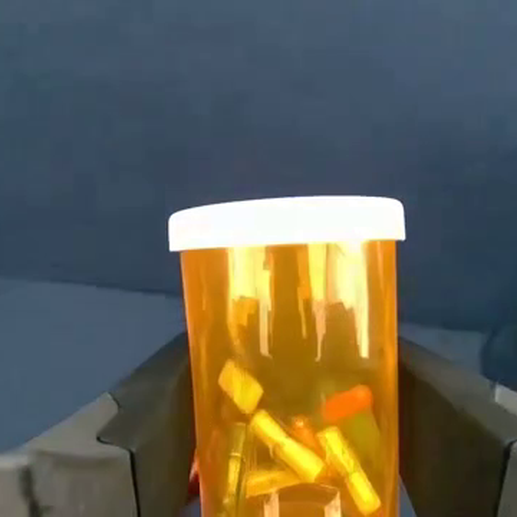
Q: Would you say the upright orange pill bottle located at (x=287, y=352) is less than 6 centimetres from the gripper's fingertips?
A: yep
